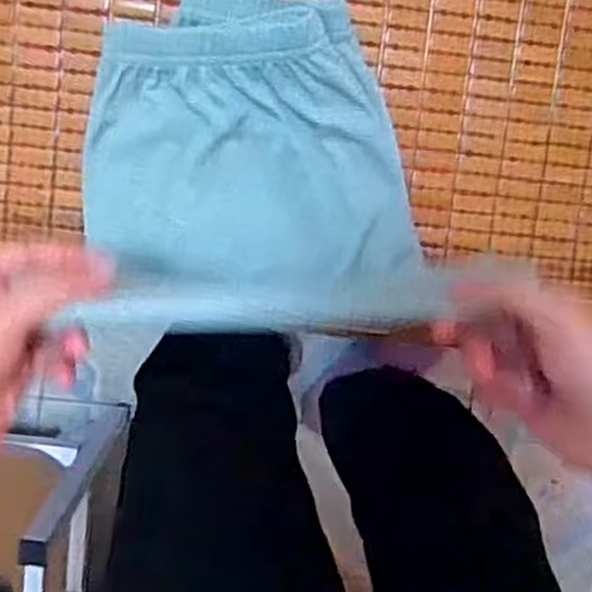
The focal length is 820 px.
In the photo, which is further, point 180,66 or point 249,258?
point 249,258

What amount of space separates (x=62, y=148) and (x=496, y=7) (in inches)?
12.98

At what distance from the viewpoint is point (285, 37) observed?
53.4 centimetres

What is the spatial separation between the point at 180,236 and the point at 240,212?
0.05 m

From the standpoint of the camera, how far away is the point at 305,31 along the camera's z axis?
0.53 m

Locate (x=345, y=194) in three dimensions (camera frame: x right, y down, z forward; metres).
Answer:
(0.035, -0.072, 0.573)

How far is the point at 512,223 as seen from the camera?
605mm

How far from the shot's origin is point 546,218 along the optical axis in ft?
1.99

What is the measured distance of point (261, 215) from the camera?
0.59 metres

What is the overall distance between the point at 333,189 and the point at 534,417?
0.24 m

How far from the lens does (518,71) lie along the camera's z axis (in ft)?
1.90

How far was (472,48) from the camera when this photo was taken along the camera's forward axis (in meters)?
0.58

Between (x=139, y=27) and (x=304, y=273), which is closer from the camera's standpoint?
(x=139, y=27)

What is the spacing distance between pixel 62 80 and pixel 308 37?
7.24 inches

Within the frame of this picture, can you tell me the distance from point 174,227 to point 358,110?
0.16 metres

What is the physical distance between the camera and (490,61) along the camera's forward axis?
57.9cm

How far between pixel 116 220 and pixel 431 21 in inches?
10.65

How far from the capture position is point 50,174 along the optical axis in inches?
23.50

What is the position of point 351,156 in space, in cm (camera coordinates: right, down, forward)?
(3.9, -9.8, 56.6)

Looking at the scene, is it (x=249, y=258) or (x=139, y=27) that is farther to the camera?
(x=249, y=258)

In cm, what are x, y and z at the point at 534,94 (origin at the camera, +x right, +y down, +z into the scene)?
(17.4, -14.7, 58.3)
